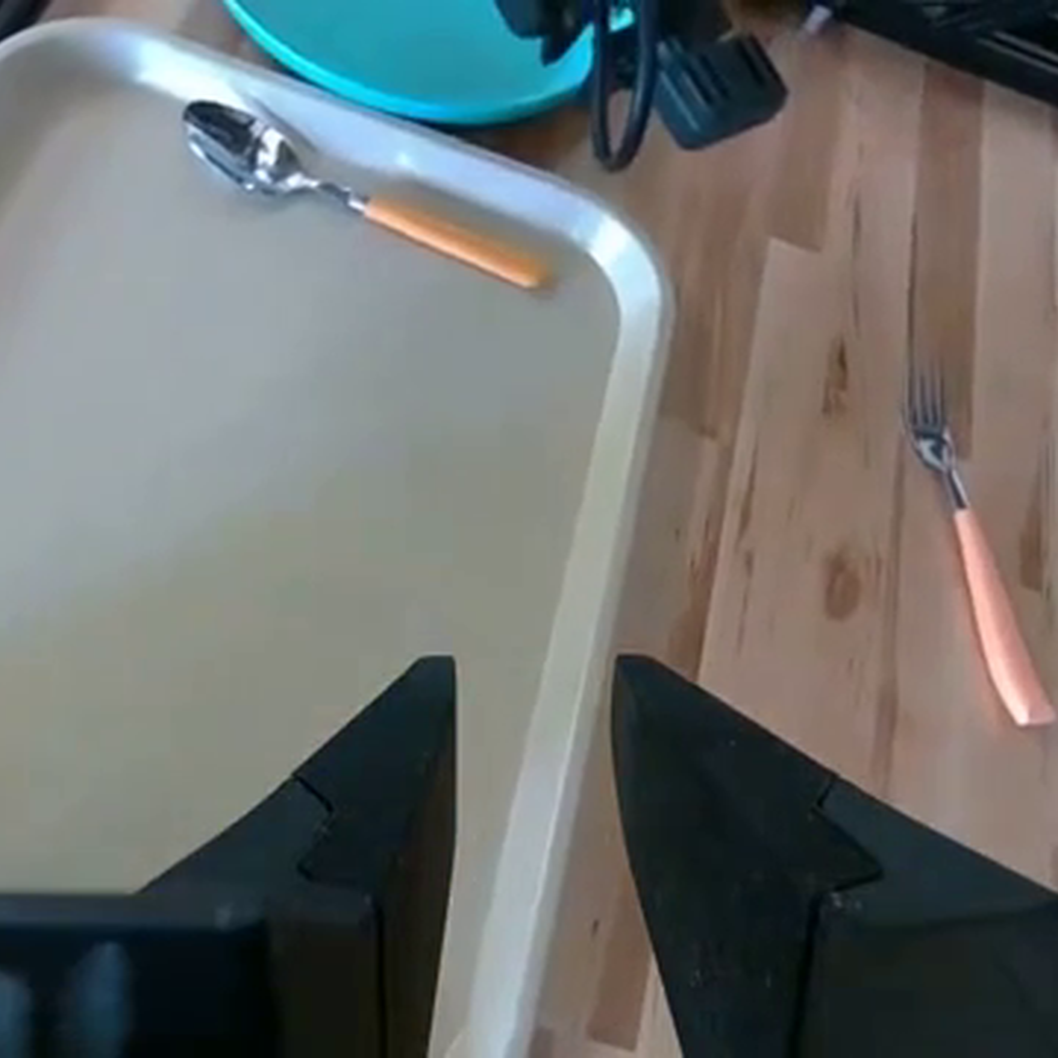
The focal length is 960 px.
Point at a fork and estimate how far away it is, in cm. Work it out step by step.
Pixel: (927, 409)
Opposite edges: (911, 369), (1031, 723)
Apparent span = sqrt((1031 - 911)^2 + (723 - 369)^2) = 374 px
Real span ≈ 19.9 cm
Distance from the camera = focal length * real span / apparent span = 960 * 19.9 / 374 = 51.1 cm
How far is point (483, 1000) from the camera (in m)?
0.350
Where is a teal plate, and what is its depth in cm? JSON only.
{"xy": [424, 60], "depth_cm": 52.8}
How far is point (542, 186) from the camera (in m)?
0.491
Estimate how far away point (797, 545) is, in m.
0.470
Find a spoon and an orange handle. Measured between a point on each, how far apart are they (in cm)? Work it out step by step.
Spoon: at (239, 145), depth ≈ 45.8 cm
Orange handle: at (997, 630), depth ≈ 46.7 cm
Gap in the image plane ≈ 44.0 cm
Depth gap = 46.7 - 45.8 = 0.9 cm
Total distance = sqrt(gap in the image plane^2 + depth gap^2) = sqrt(44.0^2 + 0.9^2) = 44.0 cm
